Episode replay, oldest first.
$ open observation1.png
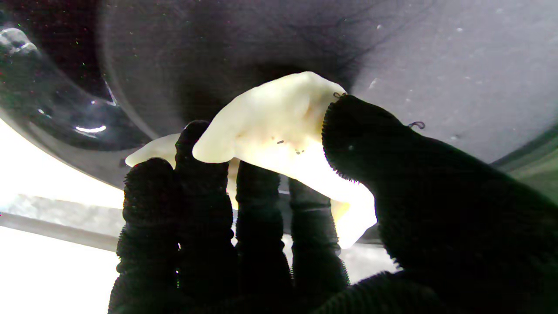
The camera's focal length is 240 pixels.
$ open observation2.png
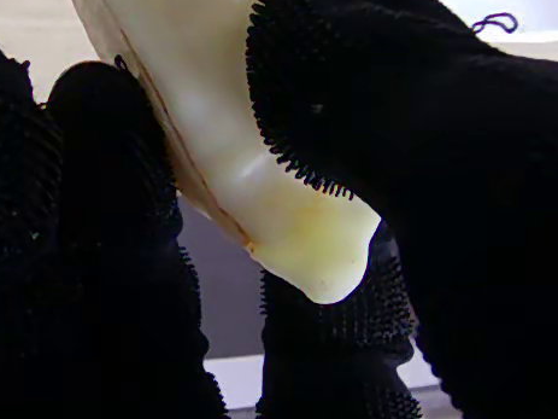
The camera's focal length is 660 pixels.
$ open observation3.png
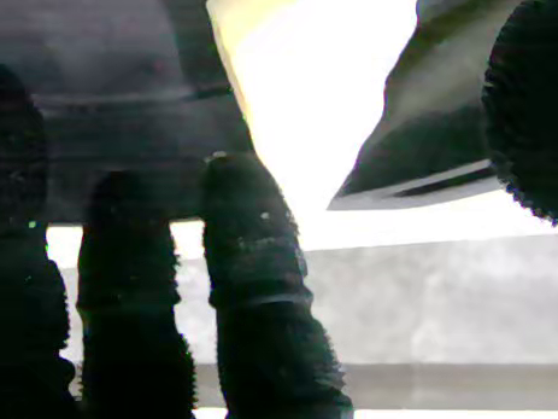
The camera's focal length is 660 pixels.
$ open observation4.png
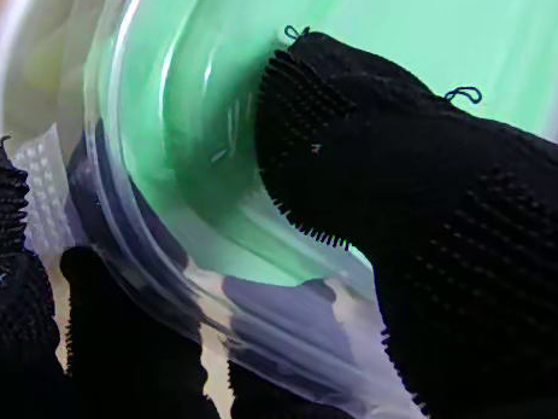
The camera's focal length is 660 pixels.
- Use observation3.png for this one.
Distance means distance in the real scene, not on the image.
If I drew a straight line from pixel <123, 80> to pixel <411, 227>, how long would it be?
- 24.2 centimeters
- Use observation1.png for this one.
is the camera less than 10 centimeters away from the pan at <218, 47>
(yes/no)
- yes
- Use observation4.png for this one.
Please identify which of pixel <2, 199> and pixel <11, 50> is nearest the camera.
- pixel <2, 199>
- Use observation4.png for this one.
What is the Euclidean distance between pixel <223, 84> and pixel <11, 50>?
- 3.4 centimeters
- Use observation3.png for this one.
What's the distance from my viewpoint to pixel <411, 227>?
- 37.4 centimeters
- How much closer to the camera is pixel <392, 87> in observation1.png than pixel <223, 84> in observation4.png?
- 2.4 centimeters
